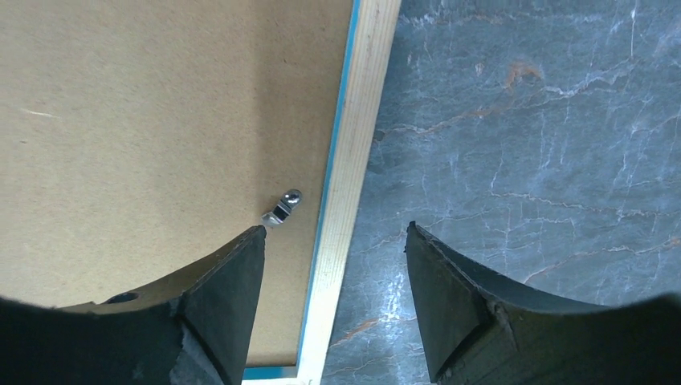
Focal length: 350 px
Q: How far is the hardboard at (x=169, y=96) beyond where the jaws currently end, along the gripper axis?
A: around 1.3 in
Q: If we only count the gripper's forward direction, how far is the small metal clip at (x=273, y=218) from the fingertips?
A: around 0.6 in
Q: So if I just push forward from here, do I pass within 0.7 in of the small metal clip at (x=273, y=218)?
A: no
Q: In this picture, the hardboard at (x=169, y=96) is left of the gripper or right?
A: left
